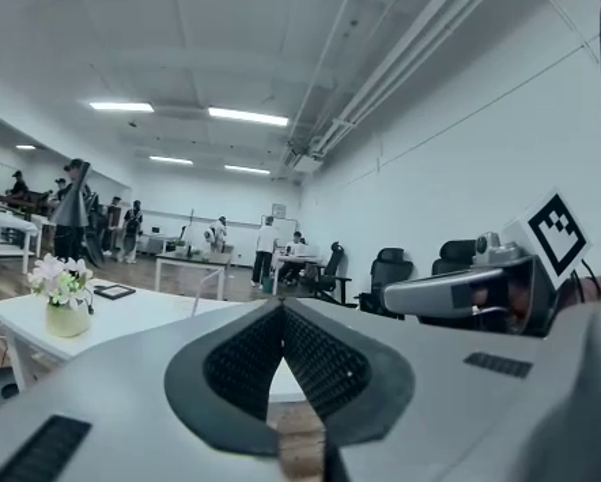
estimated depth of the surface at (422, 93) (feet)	6
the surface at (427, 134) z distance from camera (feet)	6
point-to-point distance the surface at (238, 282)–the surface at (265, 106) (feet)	12
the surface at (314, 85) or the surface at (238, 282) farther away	surface at (238, 282)
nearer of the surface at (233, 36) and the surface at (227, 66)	surface at (233, 36)
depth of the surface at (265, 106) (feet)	11
